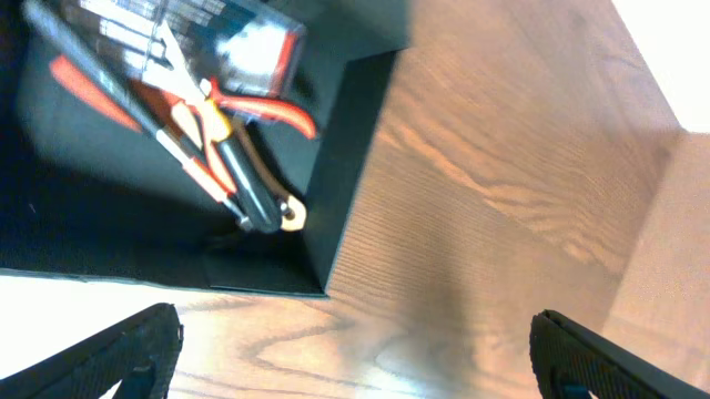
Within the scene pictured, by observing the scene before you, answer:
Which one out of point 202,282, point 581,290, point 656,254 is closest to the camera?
point 202,282

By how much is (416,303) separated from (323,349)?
120 mm

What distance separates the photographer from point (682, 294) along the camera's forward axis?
0.65m

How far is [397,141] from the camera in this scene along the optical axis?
35.2 cm

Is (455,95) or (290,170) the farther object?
(455,95)

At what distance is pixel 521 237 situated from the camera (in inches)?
19.66

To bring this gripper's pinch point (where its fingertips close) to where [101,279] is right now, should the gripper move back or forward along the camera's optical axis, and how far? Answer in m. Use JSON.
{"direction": "forward", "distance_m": 0.080}

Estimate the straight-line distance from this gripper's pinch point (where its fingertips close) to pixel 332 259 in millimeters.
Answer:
154

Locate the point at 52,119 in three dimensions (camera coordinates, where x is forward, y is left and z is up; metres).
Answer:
(0.211, 0.181, 0.048)

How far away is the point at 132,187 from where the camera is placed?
240 millimetres

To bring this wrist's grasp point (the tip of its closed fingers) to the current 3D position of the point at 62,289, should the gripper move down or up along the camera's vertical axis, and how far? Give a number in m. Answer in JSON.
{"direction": "down", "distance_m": 0.025}

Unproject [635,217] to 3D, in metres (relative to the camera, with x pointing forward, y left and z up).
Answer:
(0.690, -0.537, -0.033)

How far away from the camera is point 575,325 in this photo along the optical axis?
8.0 centimetres

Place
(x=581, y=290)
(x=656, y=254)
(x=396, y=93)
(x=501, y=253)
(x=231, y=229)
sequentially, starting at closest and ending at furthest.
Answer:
(x=231, y=229) → (x=396, y=93) → (x=501, y=253) → (x=581, y=290) → (x=656, y=254)

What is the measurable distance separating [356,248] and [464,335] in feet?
0.75

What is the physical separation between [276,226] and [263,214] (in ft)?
0.05

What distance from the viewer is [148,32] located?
0.21m

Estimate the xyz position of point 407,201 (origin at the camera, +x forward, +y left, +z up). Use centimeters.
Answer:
(37.5, -5.2, -0.1)

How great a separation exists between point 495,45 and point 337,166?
10.04 inches

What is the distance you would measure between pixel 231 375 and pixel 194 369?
33 mm

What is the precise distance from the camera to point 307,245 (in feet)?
0.93

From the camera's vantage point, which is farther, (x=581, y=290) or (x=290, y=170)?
(x=581, y=290)

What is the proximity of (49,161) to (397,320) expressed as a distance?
1.108ft

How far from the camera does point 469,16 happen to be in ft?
1.21

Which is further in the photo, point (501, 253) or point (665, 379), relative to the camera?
point (501, 253)

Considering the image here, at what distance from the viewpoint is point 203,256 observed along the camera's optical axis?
0.832 feet

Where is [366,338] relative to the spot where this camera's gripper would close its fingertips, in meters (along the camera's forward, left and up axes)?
(0.289, -0.010, -0.114)
